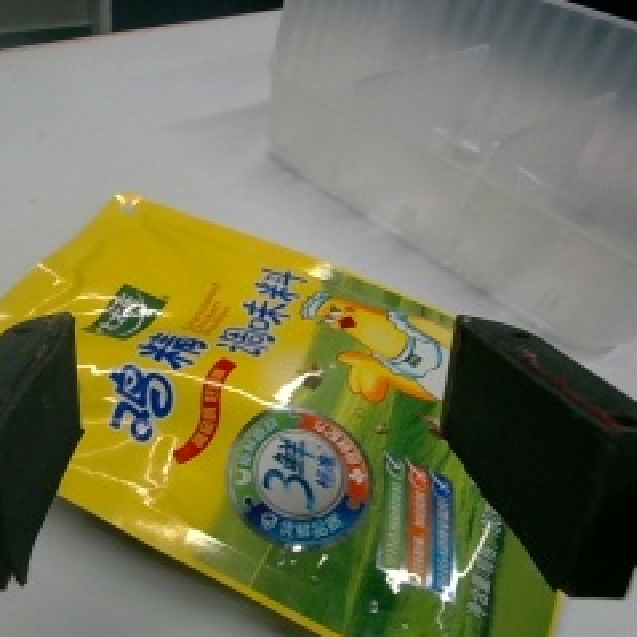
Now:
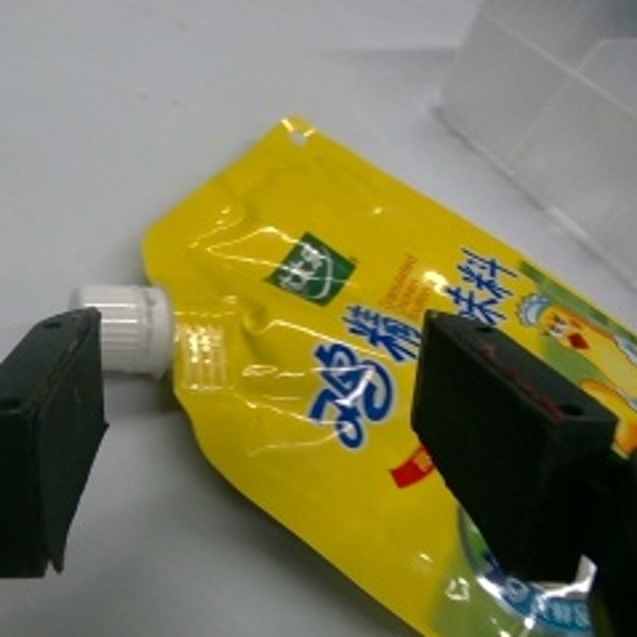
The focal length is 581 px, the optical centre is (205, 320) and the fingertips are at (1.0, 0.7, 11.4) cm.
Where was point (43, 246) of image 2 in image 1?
out of view
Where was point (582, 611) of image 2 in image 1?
[319, 526]
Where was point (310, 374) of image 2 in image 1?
[109, 393]
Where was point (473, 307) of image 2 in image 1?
[264, 314]
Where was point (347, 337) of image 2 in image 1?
[137, 359]
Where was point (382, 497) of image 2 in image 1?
[167, 473]
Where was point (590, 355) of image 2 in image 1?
[355, 332]
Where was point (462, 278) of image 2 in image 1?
[258, 292]
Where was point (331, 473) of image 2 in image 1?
[128, 464]
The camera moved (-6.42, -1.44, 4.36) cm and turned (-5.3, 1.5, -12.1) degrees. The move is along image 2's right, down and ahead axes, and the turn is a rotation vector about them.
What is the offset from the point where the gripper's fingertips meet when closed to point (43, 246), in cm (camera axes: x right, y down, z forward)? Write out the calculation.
Same point in image 1: out of view, so can't triangulate
Estimated depth ≈ 17.1 cm
Right of the camera = (x − centre x) × depth ÷ focal length = (43 − 205) × 17.1 ÷ 581 = -4.8 cm
Down from the camera = (y − centre y) × depth ÷ focal length = (246 − 320) × 17.1 ÷ 581 = -2.2 cm
From the fingertips = (right, down, depth) − fingertips = (-4.8, -2.2, 17.1) − (1.0, 0.7, 11.4) = (-5.8, -2.9, 5.7) cm
Would the fingertips close on that exact spot? no
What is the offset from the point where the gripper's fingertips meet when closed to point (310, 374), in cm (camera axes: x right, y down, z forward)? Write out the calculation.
Same point in image 1: (109, 393)
Lens distortion: small
Without the rotation = (109, 393) rotated by (5.3, -1.5, 12.1) degrees = (86, 316)
Parallax in x = 86 − 310 = -224 px
Pixels from centre = 86 − 205 = -119 px
Depth = (focal length × move right − pixels from centre × move ahead) ÷ parallax = (581 × (-6.42) − (-119) × 4.36) ÷ (-224) = (-3730.02 − (-518.84)) ÷ (-224) = -3211.18 ÷ (-224) = 14.3 cm
Right of the camera = (x − centre x) × depth ÷ focal length = (310 − 205) × 14.3 ÷ 581 = 2.6 cm
Down from the camera = (y − centre y) × depth ÷ focal length = (374 − 320) × 14.3 ÷ 581 = 1.3 cm
From the fingertips = (right, down, depth) − fingertips = (2.6, 1.3, 14.3) − (1.0, 0.7, 11.4) = (1.6, 0.6, 2.9) cm
Would the fingertips close on that exact spot? no
